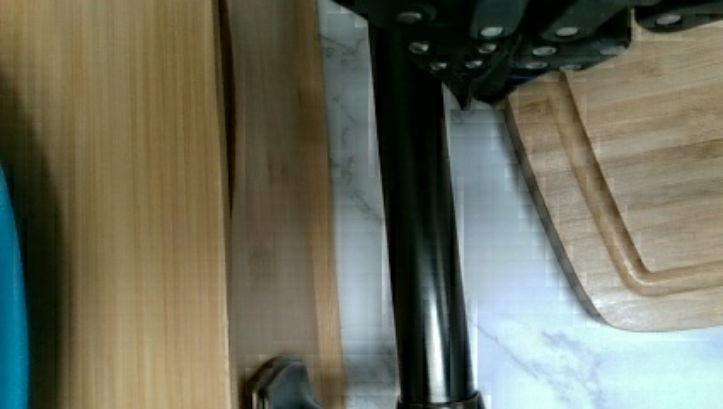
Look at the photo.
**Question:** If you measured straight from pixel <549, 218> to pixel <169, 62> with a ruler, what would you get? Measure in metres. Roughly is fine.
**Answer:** Approximately 0.15m.

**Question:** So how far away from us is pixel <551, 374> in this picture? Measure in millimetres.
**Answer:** Approximately 210mm.

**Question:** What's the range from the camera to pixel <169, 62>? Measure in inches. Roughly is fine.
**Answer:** Approximately 5in.

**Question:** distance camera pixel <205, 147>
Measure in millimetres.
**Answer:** Approximately 128mm.

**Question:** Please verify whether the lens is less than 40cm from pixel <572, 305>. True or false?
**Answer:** True.

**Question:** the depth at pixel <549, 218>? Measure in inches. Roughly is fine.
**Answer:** Approximately 8in.

